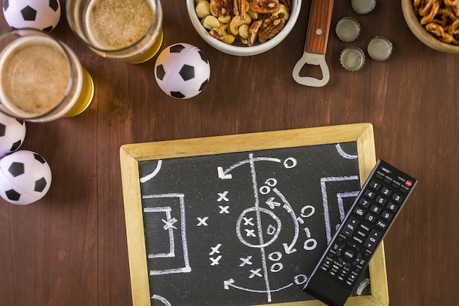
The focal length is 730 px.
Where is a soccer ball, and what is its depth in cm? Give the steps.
Pixel: (182, 70)
Edges: (158, 56), (204, 85)
Apparent span = √((204 − 158)² + (85 − 56)²) = 54 px
Real span ≈ 6.3 cm
Distance = focal length × real span / apparent span = 730 × 6.3 / 54 = 85.2 cm
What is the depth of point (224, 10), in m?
0.85
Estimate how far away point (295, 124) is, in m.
0.90
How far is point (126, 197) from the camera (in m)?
0.89
